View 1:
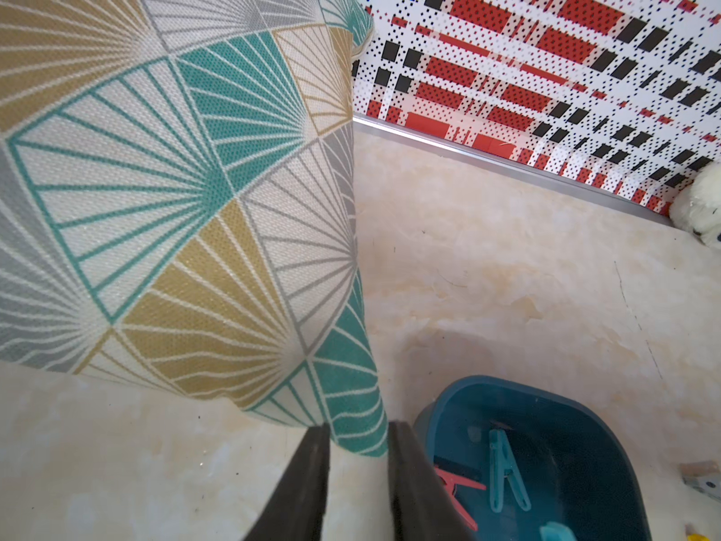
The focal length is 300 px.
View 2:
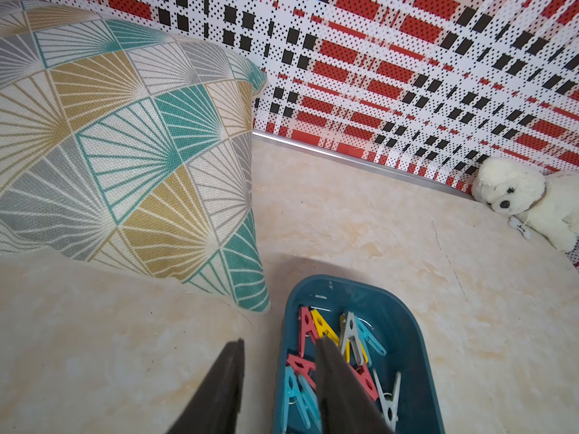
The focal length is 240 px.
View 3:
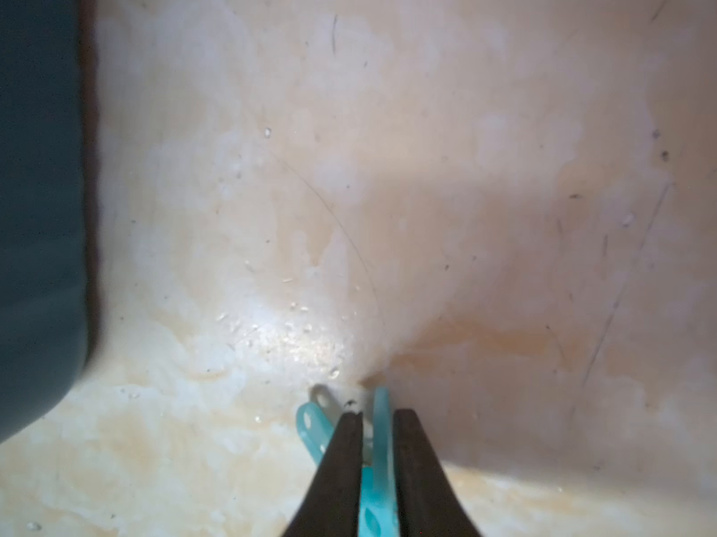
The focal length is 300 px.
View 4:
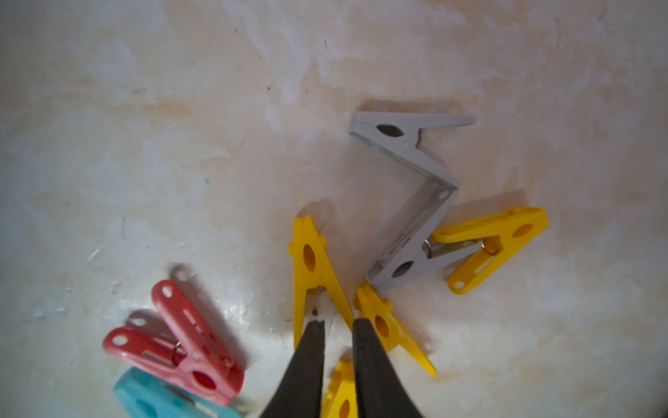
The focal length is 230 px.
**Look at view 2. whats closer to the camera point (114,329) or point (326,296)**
point (114,329)

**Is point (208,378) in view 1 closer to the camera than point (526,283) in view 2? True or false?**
true

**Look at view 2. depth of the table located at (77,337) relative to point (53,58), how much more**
roughly 3.5 centimeters

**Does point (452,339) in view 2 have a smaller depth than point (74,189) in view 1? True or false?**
false

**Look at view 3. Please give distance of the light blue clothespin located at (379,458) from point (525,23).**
roughly 12.2 centimeters

